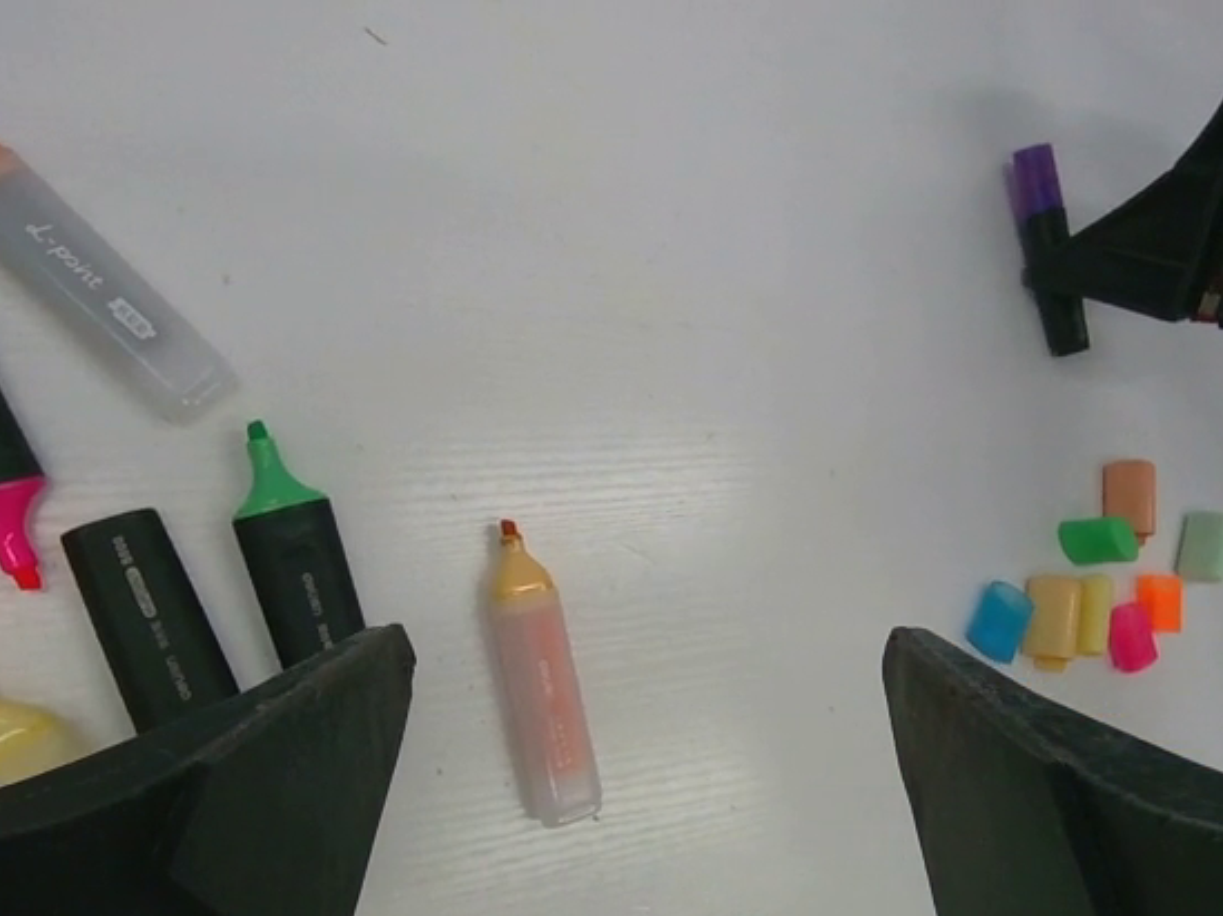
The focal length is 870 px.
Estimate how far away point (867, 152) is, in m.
0.397
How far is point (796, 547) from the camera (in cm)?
35.9
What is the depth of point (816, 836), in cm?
35.3
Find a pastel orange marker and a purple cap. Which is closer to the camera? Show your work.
Pastel orange marker: at (558, 774), depth ≈ 28.9 cm
Purple cap: at (1034, 166), depth ≈ 43.0 cm
Comparison: 28.9 < 43.0
Closer: pastel orange marker
